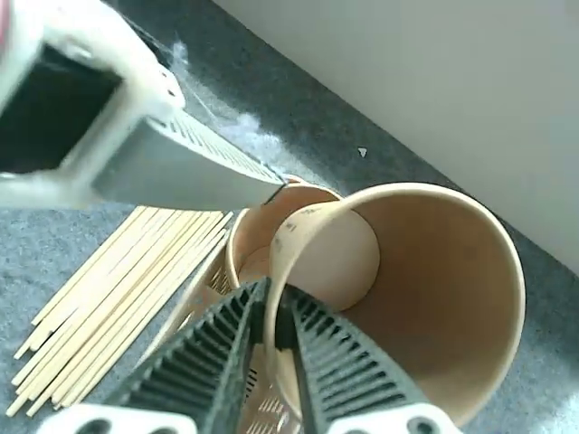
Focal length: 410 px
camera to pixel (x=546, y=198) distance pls roughly 39.7 centimeters
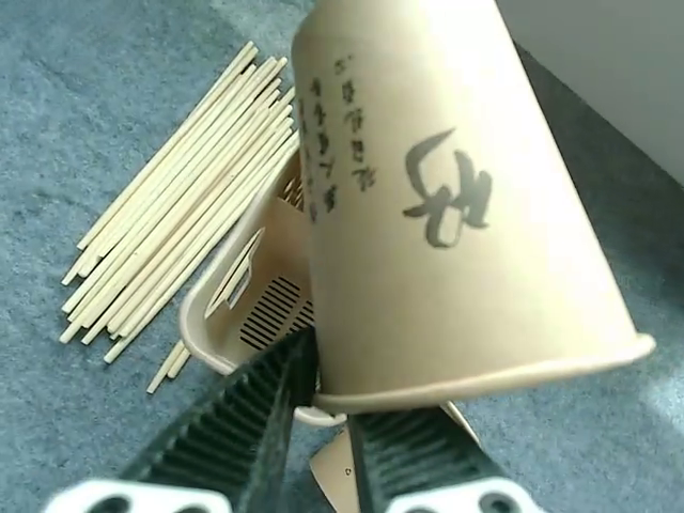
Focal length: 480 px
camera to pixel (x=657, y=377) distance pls roughly 38.3 centimeters
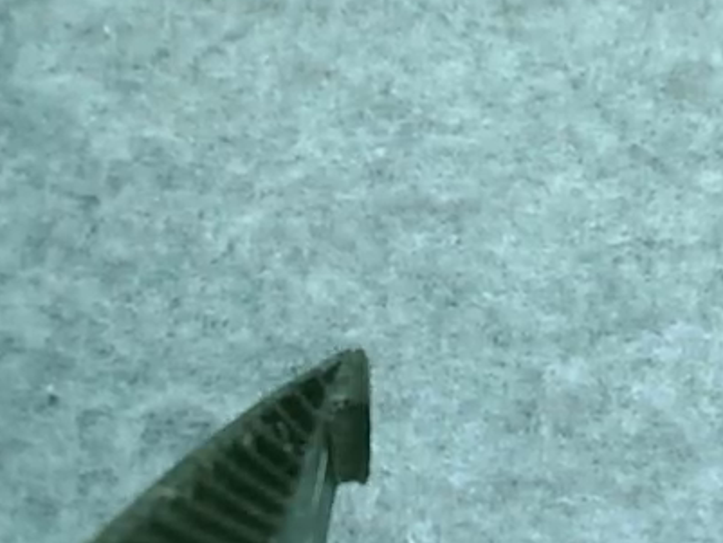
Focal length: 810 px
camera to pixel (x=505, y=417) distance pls roughly 15.1 centimeters
